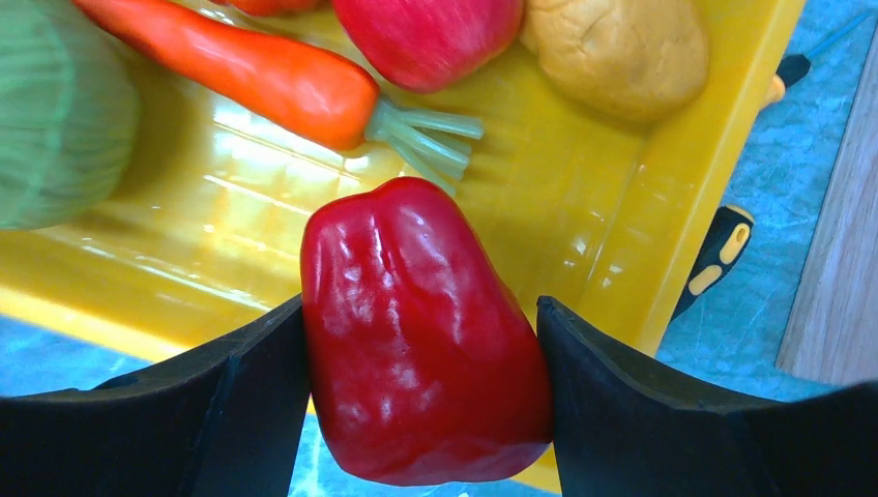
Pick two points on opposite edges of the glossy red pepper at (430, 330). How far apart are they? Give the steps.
True size ≈ 5.8 cm
Opposite edges: (308, 344), (526, 320)
Size in the image = √((526 - 308)² + (344 - 320)²) = 219 px
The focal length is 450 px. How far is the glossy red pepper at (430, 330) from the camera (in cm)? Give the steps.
Depth = focal length × true size / size in the image = 450 × 5.8 / 219 = 11.9 cm
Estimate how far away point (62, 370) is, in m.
0.236
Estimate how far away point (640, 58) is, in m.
0.186
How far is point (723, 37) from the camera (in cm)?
19.6
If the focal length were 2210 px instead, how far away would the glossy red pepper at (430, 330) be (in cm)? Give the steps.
Depth = focal length × true size / size in the image = 2210 × 5.8 / 219 = 58.5 cm
